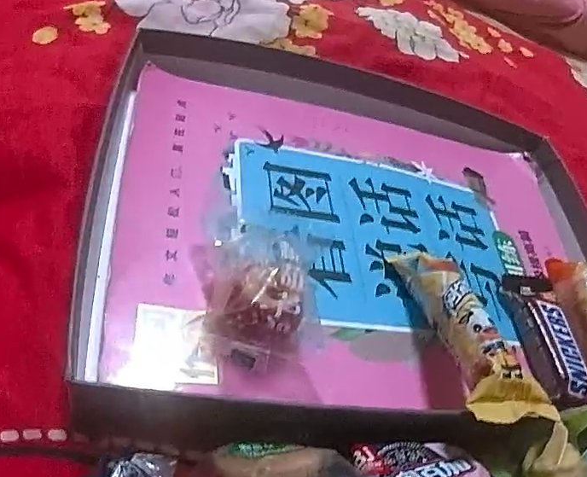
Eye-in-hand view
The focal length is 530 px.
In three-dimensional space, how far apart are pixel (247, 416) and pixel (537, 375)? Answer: About 168 mm, straight-line.
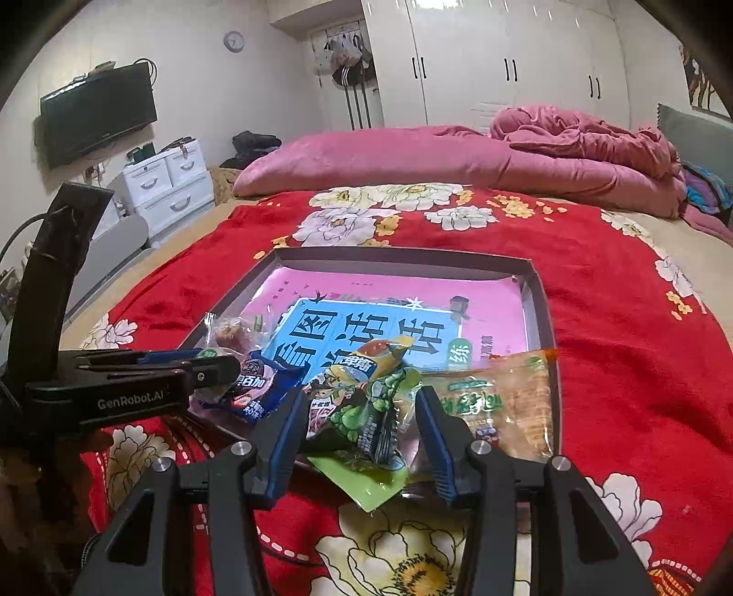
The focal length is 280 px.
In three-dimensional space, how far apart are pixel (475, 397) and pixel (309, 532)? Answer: About 122 mm, straight-line.
